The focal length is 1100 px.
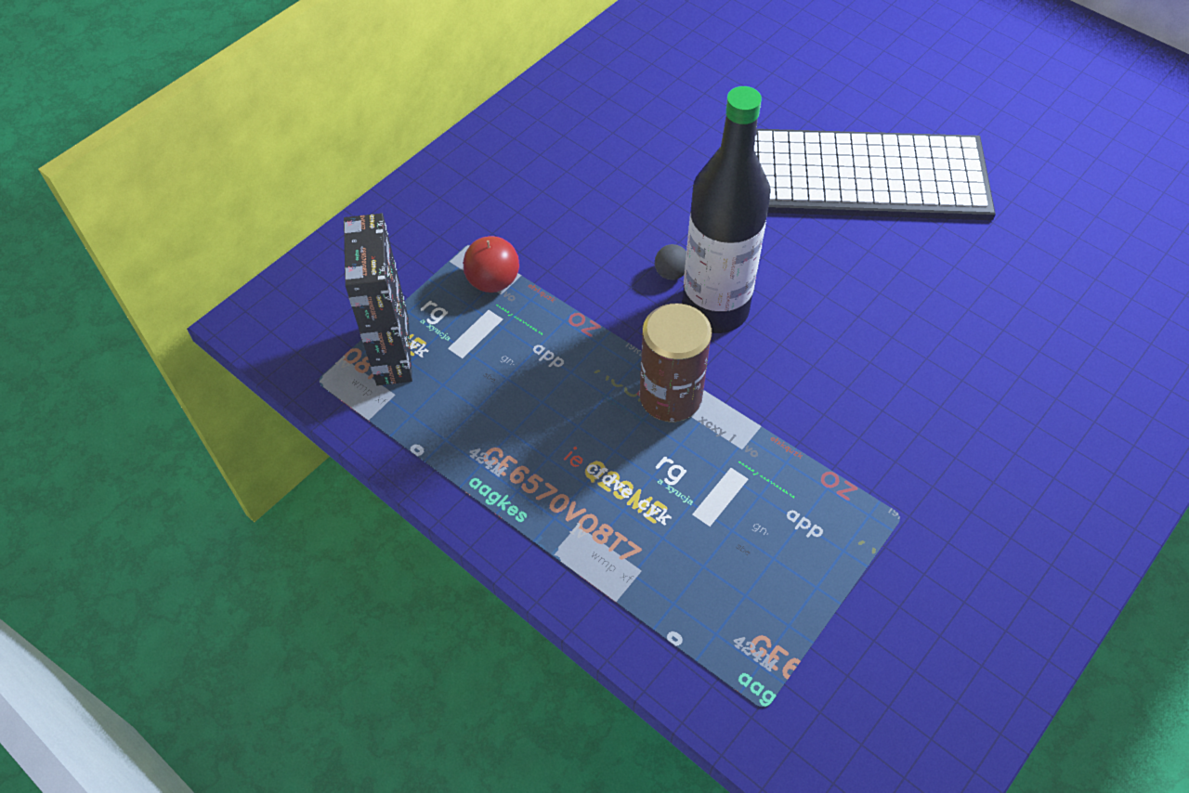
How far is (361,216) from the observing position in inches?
42.29

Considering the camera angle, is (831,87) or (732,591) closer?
(732,591)

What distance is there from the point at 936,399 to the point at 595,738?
0.76 metres

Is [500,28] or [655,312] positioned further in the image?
[500,28]

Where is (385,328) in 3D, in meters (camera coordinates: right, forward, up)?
(-0.207, 1.090, 0.068)

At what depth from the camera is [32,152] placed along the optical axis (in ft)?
7.44

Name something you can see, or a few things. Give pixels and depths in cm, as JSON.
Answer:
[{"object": "box", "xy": [377, 298], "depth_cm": 105.1}, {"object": "bottle", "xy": [727, 220], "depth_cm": 105.6}]

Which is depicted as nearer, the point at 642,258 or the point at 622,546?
the point at 622,546

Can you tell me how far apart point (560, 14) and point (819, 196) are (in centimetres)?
60.4

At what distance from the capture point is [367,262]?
1.04 meters

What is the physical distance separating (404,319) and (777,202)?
18.08 inches

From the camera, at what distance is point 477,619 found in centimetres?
170.8

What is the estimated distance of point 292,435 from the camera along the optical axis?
174.6 cm

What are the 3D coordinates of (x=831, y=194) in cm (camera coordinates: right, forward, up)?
(27.9, 129.6, 23.8)

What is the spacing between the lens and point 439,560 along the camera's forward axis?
1764 millimetres

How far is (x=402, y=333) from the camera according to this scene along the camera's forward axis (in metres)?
1.13

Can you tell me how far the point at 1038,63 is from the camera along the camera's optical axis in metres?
1.44

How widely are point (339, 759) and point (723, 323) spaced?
0.89 meters
